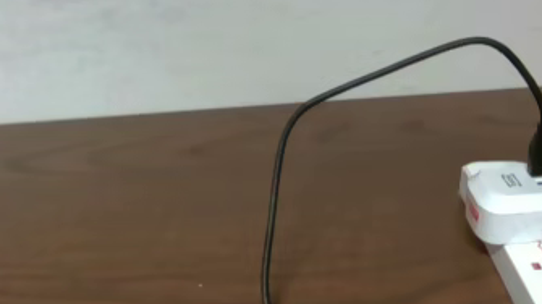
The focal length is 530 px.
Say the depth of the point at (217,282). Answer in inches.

14.1 in or so.

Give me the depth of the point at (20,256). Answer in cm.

I'd say 41.2 cm.

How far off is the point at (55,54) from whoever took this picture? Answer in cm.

About 61.2 cm from the camera.

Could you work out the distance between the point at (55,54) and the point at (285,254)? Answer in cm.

About 39.2 cm.

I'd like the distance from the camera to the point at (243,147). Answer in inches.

The depth is 20.9 in.

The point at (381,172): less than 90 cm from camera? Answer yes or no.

Yes.

